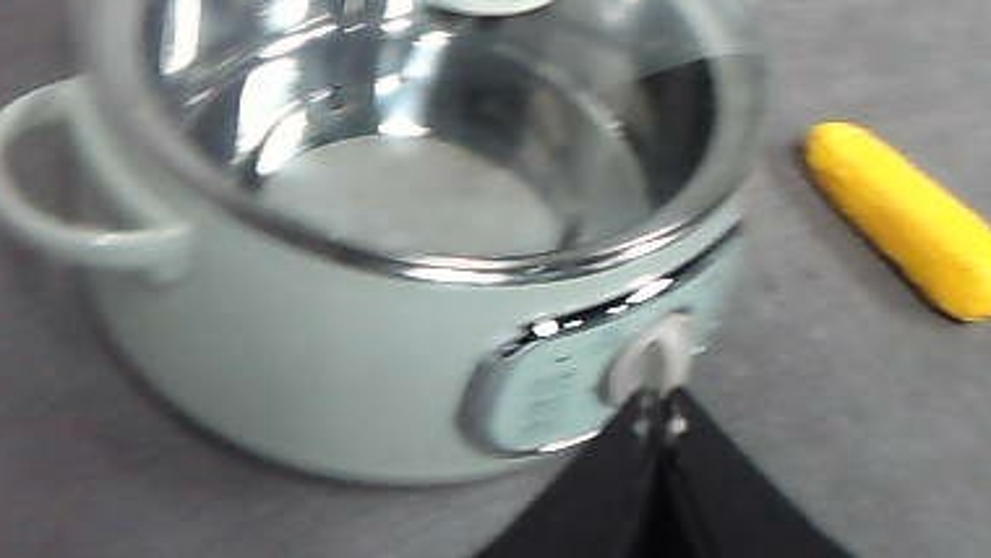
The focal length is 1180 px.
Tell me how much farther the gripper must advance to line up with the pot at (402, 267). Roughly is fine. Use a full sentence.
=> Ignoring sideways offset, the pot is ahead of the fingertips along the approach axis by 19 centimeters.
In the direction the gripper is pointing, how far off is the lid? Roughly is fine. Use a full sentence.
=> Projected onto the approach axis, the distance from the fingertips to the lid comes to 38 centimeters.
In this wrist-cam shot, is the pot on the left or the right side of the fingers? Tell me briefly.
=> The pot lies to the gripper's left.
